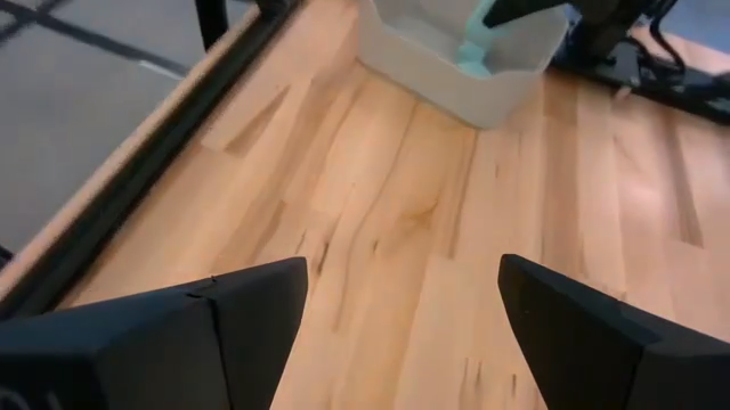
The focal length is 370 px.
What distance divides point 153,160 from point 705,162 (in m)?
0.582

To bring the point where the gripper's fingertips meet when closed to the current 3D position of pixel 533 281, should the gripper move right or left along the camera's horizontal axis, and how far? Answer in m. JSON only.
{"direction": "right", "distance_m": 0.029}

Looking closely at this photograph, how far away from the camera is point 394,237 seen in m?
0.308

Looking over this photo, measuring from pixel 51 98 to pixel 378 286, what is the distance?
156.1cm

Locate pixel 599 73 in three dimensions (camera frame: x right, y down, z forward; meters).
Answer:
(0.284, -0.167, 0.451)

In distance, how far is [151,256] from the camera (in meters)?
0.264

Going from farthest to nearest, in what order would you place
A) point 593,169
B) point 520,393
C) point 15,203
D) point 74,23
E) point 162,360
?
point 74,23 > point 15,203 > point 593,169 > point 520,393 > point 162,360

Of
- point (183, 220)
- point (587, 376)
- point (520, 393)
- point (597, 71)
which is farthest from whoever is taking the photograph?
point (597, 71)

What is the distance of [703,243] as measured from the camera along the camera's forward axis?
1.192 ft

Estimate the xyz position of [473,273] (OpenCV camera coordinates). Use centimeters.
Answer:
(8.6, 5.4, 30.3)

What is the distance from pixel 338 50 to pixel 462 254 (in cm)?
26.6

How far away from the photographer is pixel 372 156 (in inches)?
13.68

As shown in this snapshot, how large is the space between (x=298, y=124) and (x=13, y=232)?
1157 mm

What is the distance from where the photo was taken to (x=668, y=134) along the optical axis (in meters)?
0.443

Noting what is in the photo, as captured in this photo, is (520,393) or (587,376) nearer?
(587,376)

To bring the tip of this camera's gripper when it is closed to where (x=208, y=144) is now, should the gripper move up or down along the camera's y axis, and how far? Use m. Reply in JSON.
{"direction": "up", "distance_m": 0.075}

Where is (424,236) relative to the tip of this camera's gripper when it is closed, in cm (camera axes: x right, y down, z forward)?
(3.7, 0.4, 20.4)

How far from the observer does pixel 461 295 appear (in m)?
0.291

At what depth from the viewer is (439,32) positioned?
1.508 feet

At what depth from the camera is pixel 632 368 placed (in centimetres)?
5.9

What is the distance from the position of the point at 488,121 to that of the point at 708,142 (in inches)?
11.88

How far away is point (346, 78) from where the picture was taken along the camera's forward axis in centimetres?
39.5

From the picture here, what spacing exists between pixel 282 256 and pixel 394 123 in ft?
0.587

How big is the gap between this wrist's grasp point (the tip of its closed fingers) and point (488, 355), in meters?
0.199

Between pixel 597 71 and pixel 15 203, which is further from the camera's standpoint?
pixel 15 203

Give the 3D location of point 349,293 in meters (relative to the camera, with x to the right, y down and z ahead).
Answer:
(-0.014, 0.063, 0.276)
